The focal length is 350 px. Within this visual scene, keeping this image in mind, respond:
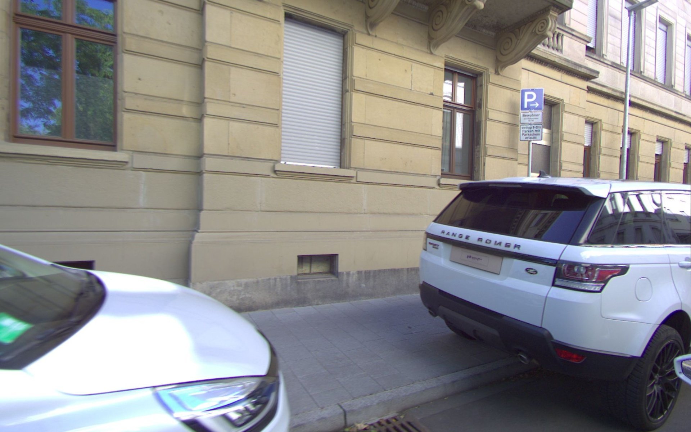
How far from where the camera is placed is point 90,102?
14.8ft

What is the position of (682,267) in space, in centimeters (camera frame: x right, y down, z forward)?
(257, 36, 273)

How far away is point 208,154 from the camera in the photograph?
4450mm

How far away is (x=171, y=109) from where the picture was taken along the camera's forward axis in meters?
4.55

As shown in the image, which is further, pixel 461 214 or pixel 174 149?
pixel 174 149

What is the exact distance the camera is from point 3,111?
3.91 m

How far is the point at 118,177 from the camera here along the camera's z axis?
4.29 metres

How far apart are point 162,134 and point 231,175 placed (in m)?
0.97

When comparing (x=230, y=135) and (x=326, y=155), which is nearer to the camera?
(x=230, y=135)

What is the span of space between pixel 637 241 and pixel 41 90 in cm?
619

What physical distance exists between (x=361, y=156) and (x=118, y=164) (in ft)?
10.7

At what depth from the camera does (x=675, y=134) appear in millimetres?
12750

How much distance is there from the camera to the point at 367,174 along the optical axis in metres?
5.58

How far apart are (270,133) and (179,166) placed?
4.08 feet

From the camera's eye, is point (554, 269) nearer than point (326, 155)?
Yes

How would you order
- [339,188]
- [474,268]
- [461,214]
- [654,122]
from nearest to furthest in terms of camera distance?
[474,268], [461,214], [339,188], [654,122]

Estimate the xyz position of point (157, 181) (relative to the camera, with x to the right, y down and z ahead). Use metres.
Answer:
(-2.42, -0.45, 4.51)

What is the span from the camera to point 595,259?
91.8 inches

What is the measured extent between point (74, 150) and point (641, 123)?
14.9m

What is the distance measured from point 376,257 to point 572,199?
3.34m

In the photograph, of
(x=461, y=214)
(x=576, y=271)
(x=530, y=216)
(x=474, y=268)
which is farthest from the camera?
(x=461, y=214)

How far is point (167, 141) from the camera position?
4.52 meters

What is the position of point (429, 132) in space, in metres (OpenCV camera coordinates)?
(1.44, -1.46, 6.25)
